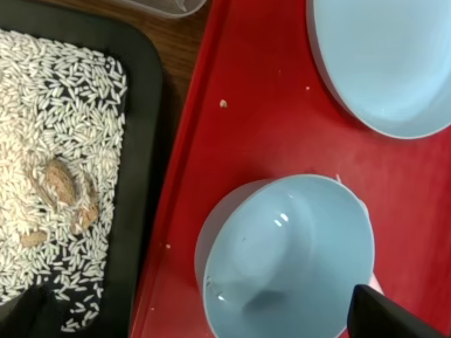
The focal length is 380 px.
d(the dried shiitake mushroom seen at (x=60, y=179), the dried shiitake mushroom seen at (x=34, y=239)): 3.7 cm
